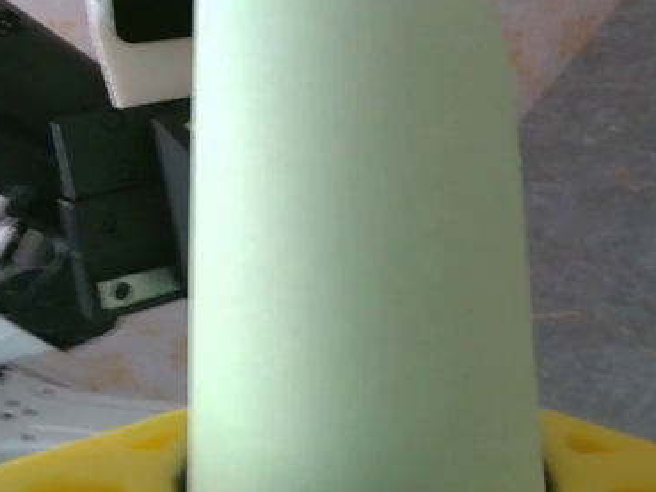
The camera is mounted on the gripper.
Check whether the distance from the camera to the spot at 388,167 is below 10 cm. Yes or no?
yes
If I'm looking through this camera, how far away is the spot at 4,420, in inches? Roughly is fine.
20 in
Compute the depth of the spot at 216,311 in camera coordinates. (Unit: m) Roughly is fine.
0.07 m
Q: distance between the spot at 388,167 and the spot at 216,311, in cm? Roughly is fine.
2 cm
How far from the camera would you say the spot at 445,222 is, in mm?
69 mm
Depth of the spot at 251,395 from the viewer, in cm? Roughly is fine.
7 cm
